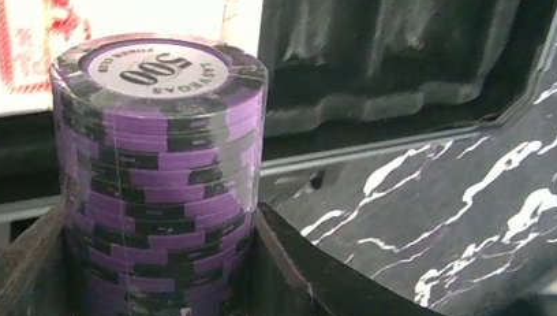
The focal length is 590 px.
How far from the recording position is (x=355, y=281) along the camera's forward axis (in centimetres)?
9.5

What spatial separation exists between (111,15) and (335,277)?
0.11 metres

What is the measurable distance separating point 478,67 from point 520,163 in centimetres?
13.3

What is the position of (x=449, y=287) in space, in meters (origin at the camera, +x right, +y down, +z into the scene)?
(0.104, 0.080, 0.397)

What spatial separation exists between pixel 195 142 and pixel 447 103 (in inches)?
6.66

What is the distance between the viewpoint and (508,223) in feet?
1.28

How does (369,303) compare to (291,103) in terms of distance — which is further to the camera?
(291,103)

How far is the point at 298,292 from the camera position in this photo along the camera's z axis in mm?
89

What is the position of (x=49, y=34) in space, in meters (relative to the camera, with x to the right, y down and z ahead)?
(-0.067, -0.036, 0.163)

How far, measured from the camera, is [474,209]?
365 millimetres

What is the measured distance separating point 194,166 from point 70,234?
1.34 inches

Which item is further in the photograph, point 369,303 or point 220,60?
point 220,60

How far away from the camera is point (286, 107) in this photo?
0.21 m

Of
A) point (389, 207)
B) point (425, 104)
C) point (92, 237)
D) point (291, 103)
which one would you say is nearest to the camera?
point (92, 237)

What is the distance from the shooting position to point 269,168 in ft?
0.67

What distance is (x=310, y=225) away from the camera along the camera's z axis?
306 millimetres

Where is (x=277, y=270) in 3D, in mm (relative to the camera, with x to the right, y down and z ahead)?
(-1, 19, 101)

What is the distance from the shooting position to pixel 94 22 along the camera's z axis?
0.17 meters

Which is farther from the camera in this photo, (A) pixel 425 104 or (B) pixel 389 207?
(B) pixel 389 207

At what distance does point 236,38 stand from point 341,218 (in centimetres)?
14.5

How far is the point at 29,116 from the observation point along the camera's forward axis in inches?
6.82

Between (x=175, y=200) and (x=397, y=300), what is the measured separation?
1.50 inches

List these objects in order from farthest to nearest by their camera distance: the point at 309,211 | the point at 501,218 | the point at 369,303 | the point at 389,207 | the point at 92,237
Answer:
the point at 501,218, the point at 389,207, the point at 309,211, the point at 92,237, the point at 369,303
